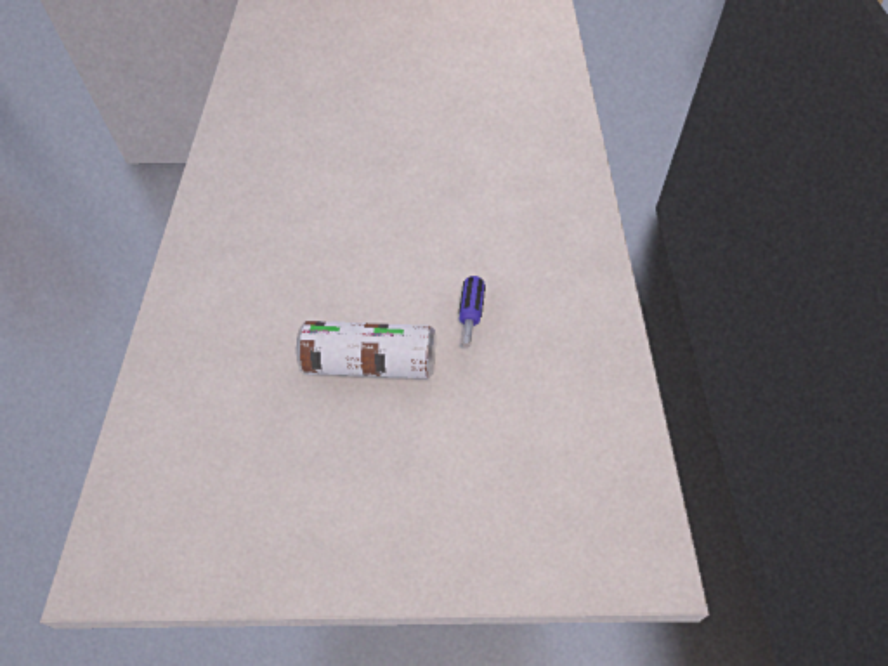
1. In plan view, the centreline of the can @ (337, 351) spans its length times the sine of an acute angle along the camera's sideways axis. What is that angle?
Approx. 85°
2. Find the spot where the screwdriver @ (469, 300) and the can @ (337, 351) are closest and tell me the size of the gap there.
Approx. 26 millimeters
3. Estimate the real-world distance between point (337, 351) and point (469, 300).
Approx. 153 millimeters
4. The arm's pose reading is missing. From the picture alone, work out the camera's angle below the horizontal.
Approx. 55°
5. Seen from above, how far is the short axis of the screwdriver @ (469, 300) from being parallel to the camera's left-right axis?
Approx. 9°
